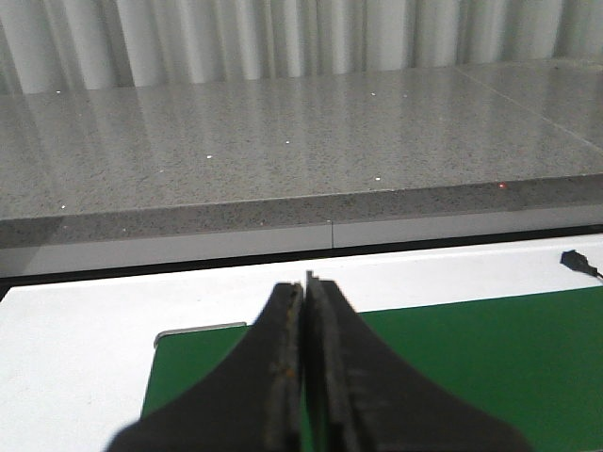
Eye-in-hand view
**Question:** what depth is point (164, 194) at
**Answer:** The camera is separated from point (164, 194) by 23.0 in.

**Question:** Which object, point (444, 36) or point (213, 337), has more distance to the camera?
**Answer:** Of point (444, 36) and point (213, 337), the one farther from the camera is point (444, 36).

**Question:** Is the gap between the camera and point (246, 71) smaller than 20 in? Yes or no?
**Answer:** No.

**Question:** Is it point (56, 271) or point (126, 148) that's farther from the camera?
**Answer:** Between point (56, 271) and point (126, 148), the more distant from the lens is point (126, 148).

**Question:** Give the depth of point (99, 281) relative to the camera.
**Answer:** The distance from the camera to point (99, 281) is 23.3 in.

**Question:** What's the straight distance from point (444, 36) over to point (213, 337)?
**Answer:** Going straight from point (444, 36) to point (213, 337) covers 34.1 in.

